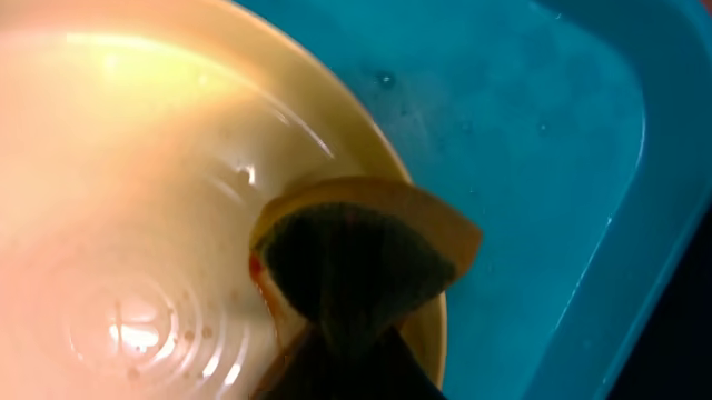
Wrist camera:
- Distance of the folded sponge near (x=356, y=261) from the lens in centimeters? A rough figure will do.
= 9
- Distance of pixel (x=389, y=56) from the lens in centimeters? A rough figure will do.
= 11
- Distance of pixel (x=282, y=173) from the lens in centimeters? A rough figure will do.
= 11
